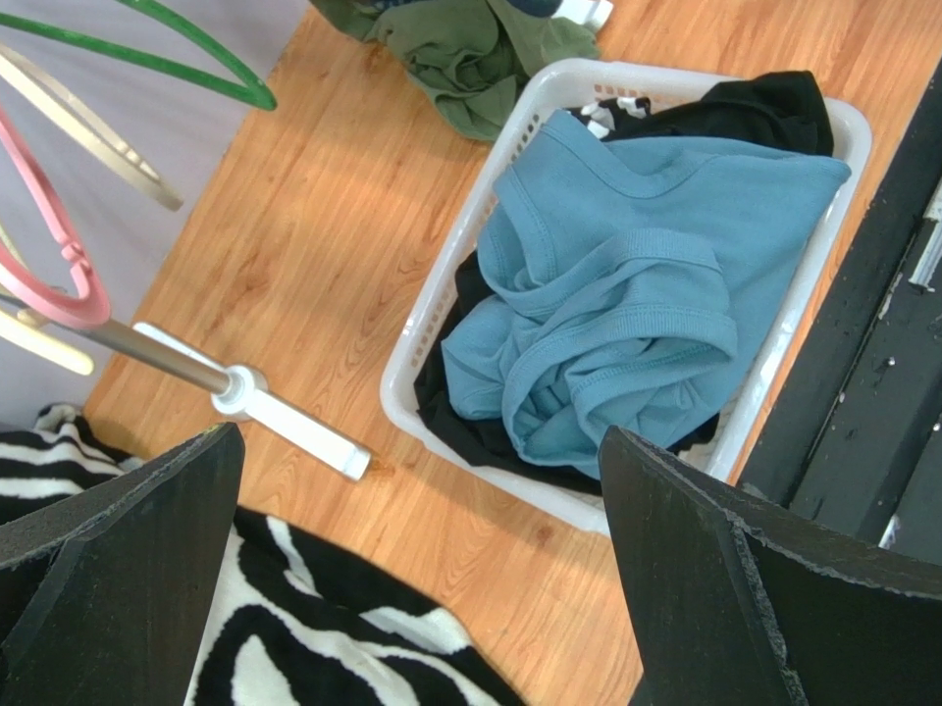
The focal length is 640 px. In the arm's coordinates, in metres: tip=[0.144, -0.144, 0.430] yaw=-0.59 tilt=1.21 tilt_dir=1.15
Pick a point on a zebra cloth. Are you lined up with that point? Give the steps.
Zebra cloth: at (334, 648)
Spot straight below the gripper: (632, 526)
Offset right in the picture ~ -0.226 m
Offset up in the picture ~ -0.097 m
Picture right, in the arm's axes = (cos(yaw), sin(yaw)) = (cos(-0.59), sin(-0.59)) = (0.831, -0.556)
Picture up, in the arm's axes = (-sin(yaw), cos(yaw)) = (0.556, 0.831)
Move = offset right * picture right + offset up * picture up = -0.226 * (0.831, -0.556) + (-0.097) * (0.556, 0.831) = (-0.242, 0.045) m
Goal = tip + move = (0.144, -0.144) + (-0.242, 0.045) = (-0.098, -0.099) m
Distance to move = sqrt((-0.242)**2 + 0.045**2) = 0.246 m
Lined up (within 0.02 m)? 0.246 >= 0.02, so no
